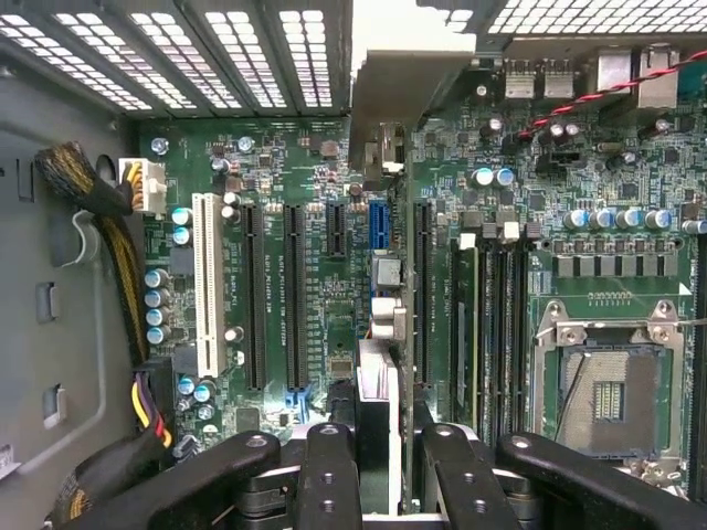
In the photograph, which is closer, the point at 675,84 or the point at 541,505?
the point at 541,505

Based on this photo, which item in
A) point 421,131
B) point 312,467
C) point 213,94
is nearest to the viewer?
point 312,467

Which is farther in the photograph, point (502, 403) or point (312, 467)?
point (502, 403)

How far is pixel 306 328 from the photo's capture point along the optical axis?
215 mm

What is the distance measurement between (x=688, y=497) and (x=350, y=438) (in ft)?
0.71

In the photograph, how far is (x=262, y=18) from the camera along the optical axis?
0.387 ft

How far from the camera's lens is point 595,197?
0.700ft

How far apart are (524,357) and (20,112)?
229 mm

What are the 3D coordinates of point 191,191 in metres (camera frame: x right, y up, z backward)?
(-0.078, 0.038, -0.211)

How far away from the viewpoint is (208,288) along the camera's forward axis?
200 millimetres

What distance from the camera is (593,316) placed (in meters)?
0.22

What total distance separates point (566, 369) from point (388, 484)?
0.14m

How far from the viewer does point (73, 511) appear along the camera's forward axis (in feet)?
0.49

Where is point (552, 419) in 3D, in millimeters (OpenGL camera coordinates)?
(101, -75, -218)

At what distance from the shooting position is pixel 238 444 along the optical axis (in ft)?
0.34

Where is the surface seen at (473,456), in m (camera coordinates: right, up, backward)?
(0.027, -0.042, -0.098)

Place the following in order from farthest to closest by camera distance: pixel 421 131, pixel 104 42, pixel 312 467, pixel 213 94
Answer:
pixel 421 131, pixel 213 94, pixel 104 42, pixel 312 467

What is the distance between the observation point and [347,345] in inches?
8.53

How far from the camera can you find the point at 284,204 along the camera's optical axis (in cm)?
20.3

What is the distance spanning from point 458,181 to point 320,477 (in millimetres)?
161

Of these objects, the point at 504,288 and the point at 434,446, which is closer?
the point at 434,446

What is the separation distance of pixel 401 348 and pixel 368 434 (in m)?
0.03
